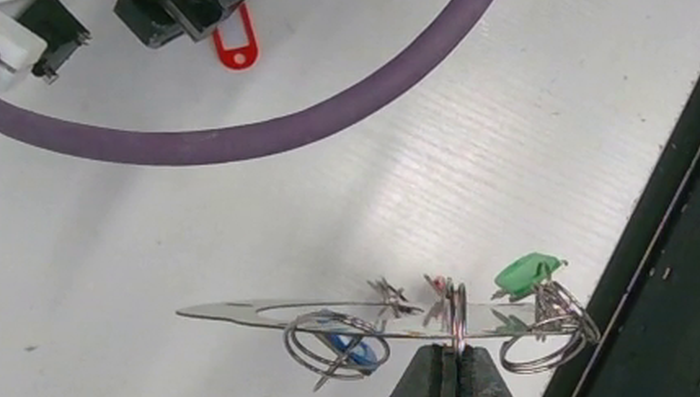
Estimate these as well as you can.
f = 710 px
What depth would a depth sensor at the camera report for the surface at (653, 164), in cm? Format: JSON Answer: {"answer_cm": 41.3}
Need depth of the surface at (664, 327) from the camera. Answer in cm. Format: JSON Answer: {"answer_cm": 40.6}
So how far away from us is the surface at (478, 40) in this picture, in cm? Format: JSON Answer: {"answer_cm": 42.2}
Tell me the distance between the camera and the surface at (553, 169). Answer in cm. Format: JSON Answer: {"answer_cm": 41.5}
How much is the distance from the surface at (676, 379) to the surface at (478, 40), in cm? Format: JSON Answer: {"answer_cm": 23.8}
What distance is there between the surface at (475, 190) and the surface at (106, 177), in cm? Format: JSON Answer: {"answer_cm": 20.6}
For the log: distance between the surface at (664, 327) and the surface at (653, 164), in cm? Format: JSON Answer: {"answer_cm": 10.1}
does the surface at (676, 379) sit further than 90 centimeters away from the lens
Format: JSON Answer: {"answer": false}
